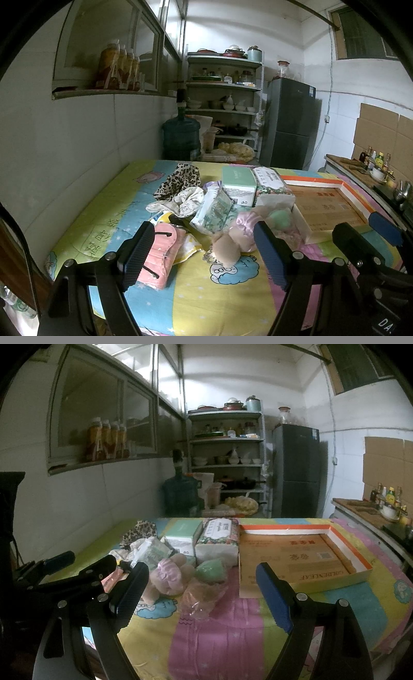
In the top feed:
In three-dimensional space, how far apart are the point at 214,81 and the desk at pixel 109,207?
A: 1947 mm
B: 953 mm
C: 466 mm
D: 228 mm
A
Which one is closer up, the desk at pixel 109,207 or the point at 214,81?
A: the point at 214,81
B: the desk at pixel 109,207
B
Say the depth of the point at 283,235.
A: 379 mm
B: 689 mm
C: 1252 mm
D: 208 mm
D
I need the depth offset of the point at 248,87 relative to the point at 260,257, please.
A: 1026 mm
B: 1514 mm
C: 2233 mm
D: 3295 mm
B
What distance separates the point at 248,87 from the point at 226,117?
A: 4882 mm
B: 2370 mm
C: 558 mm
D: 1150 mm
C
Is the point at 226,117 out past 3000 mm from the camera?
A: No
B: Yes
A
